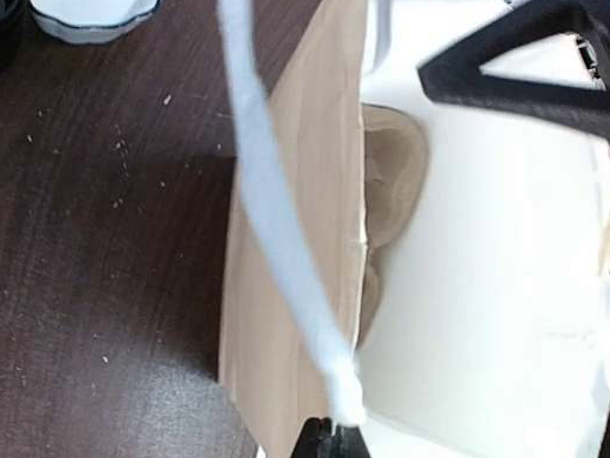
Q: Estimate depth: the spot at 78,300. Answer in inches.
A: 10.5in
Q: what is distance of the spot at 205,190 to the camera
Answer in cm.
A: 33.8cm
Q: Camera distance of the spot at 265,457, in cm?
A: 33.5cm
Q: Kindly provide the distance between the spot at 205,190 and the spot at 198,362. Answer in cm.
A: 14.8cm
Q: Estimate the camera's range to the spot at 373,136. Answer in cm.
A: 24.3cm
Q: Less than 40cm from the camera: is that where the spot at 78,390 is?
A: Yes
